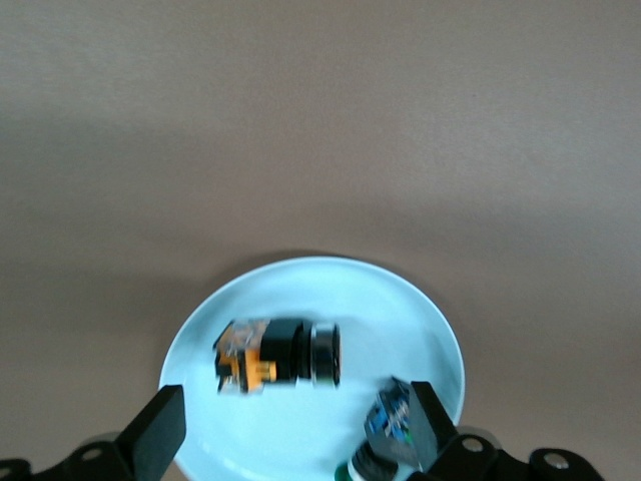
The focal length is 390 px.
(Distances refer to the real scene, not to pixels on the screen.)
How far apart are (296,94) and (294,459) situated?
0.764 ft

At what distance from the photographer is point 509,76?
0.708 feet

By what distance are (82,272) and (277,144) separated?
0.439ft

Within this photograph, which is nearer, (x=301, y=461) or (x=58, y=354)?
(x=58, y=354)

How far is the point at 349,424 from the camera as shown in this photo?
0.258m

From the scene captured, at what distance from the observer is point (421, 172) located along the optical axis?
0.737ft

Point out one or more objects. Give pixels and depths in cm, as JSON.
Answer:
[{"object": "plate", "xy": [299, 291], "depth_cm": 23.3}, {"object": "switch", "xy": [280, 357], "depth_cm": 20.2}]

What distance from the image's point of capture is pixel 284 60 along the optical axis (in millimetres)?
204

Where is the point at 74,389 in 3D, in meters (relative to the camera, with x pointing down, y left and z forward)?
(0.089, 0.154, 0.238)

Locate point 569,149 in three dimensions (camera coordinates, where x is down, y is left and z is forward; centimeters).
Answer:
(-5.7, -14.6, 22.9)

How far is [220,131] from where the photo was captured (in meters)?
0.210

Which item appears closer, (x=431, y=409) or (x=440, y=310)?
(x=431, y=409)

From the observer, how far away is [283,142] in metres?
0.214

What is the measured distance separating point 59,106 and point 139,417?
167 millimetres

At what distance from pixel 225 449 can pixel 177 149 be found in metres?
0.192

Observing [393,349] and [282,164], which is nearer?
[282,164]

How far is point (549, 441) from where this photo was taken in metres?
0.281

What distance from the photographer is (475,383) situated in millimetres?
263
